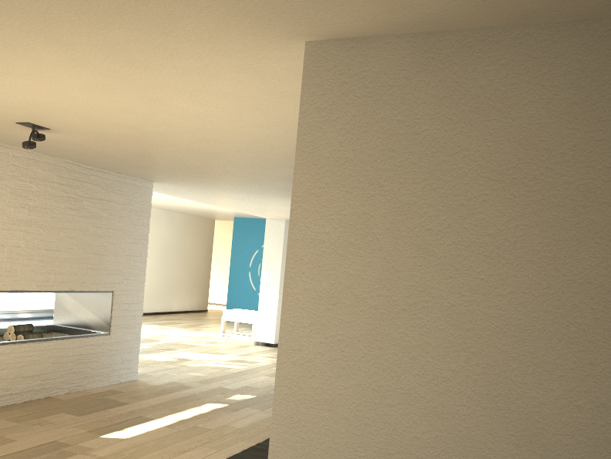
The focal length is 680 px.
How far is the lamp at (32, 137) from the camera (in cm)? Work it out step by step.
Edge pixels: (16, 123), (49, 128)
True span ~ 20.6 cm
Span in pixels = sqrt((49 - 16)**2 + (128 - 123)**2) = 33 px
Distance = focal length * true span / span in pixels = 680 * 20.6 / 33 = 424.5 cm
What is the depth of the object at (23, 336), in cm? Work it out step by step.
Edge pixels: (10, 337), (37, 334)
True span ~ 23.2 cm
Span in pixels = sqrt((37 - 10)**2 + (337 - 334)**2) = 27 px
Distance = focal length * true span / span in pixels = 680 * 23.2 / 27 = 584.3 cm
